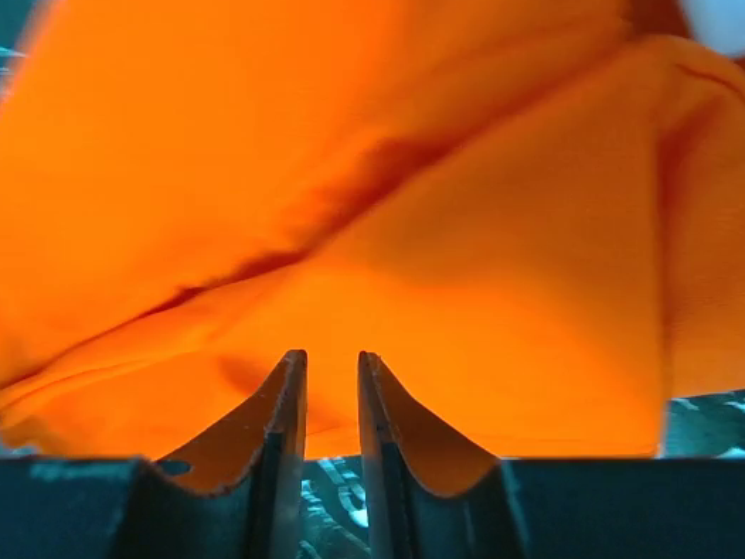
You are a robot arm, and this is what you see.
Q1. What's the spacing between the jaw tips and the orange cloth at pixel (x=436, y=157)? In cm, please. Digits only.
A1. 6.3

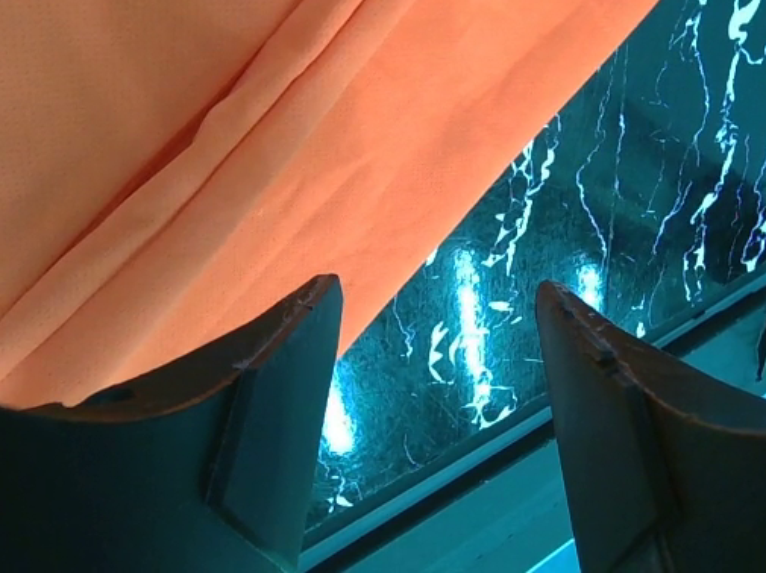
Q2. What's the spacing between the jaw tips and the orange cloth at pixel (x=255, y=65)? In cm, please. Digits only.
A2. 8.1

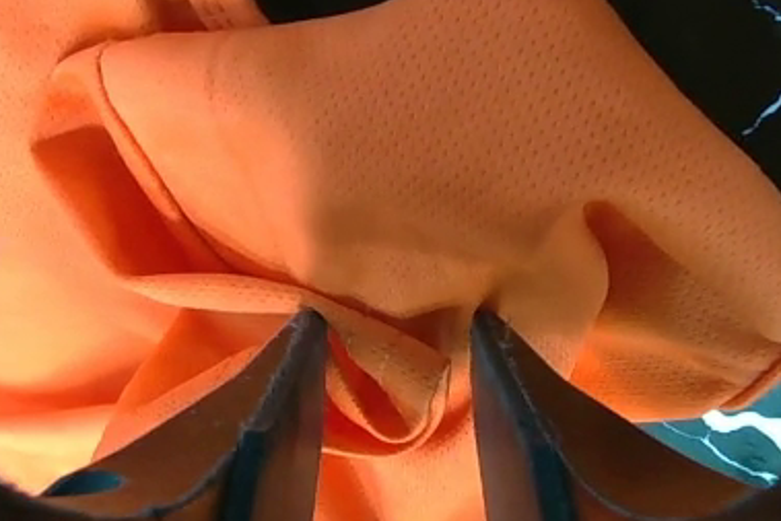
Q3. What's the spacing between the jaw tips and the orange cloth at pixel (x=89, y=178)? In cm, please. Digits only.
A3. 7.0

